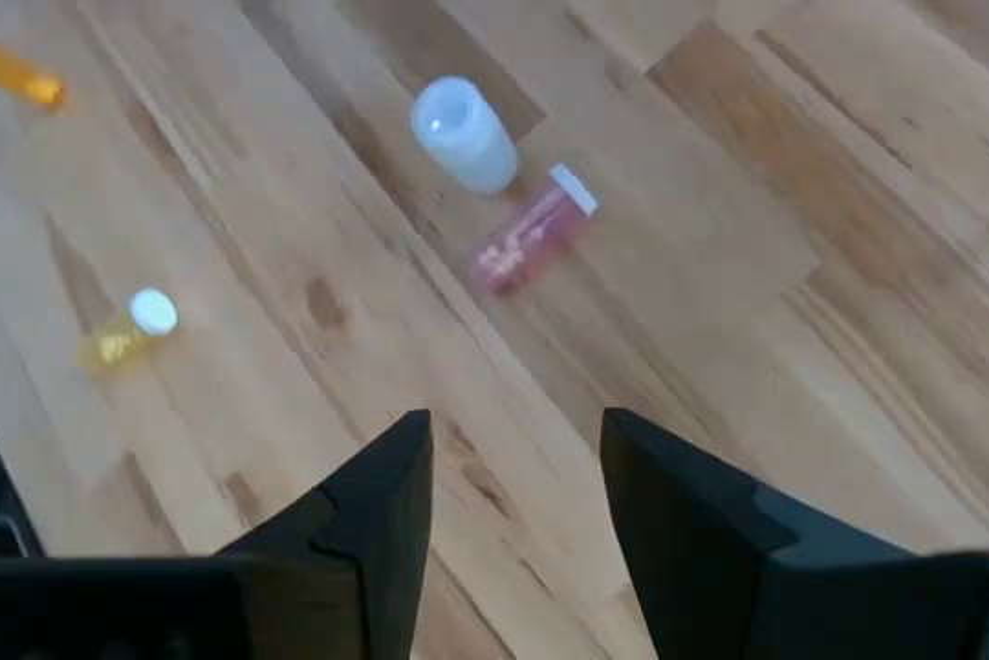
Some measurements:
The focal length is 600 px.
1. With the photo rotated by two full turns, is the pink bottle at pixel (533, 235) to the right or left of the pale yellow bottle at pixel (141, 323)?
right
2. Looking at a see-through print of this image from the printed side, is the pink bottle at pixel (533, 235) to the right or left of the pale yellow bottle at pixel (141, 323)?
right
